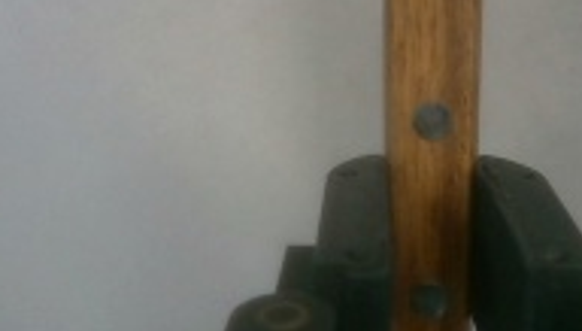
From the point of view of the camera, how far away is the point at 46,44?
6.63 inches

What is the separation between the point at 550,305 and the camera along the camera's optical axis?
6.8 cm

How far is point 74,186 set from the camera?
16.2 centimetres

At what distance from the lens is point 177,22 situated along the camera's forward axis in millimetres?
164

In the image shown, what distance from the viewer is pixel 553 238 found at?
0.237 feet

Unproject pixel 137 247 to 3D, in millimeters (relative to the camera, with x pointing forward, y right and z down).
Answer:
(157, -35, 19)

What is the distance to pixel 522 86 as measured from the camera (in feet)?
0.489

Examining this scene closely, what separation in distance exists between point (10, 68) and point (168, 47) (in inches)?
1.53

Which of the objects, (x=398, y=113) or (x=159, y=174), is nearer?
(x=398, y=113)

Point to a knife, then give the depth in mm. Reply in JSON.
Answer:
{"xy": [434, 56], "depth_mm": 81}

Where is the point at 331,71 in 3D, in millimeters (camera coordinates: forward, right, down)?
(156, 10, -22)

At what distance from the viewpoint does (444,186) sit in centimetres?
8.2

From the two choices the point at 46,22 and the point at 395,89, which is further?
the point at 46,22

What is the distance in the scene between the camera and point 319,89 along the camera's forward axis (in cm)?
15.6

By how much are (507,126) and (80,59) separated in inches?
4.07

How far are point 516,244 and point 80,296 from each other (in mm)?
114

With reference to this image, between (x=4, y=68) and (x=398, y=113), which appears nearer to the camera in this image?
(x=398, y=113)

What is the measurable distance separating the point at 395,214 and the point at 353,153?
69 mm
